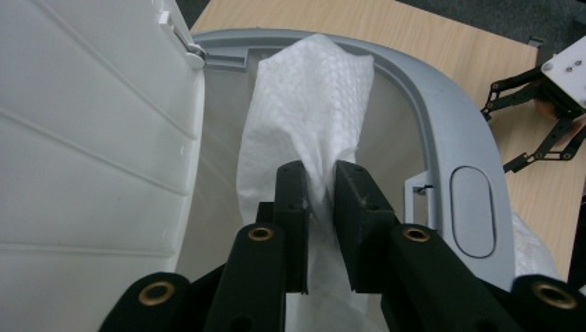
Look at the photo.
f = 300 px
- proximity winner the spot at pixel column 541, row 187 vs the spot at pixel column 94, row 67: The spot at pixel column 94, row 67
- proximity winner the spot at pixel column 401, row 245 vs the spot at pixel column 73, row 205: The spot at pixel column 401, row 245
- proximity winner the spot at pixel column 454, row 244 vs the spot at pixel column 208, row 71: The spot at pixel column 454, row 244
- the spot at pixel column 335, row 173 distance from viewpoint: 11.2 centimetres
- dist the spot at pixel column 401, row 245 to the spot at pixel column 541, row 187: 43.8 centimetres
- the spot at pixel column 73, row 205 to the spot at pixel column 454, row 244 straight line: 14.6 centimetres
